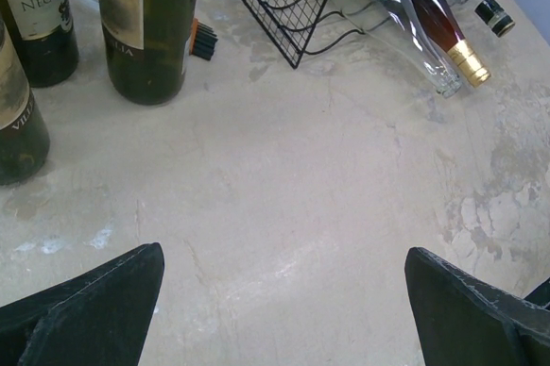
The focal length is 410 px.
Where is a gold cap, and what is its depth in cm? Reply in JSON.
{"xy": [467, 60], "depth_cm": 55.4}
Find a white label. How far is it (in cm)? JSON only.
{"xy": [38, 4], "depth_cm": 30.4}
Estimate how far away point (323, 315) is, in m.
0.387
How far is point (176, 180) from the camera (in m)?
0.391
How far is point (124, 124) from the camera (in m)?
0.396
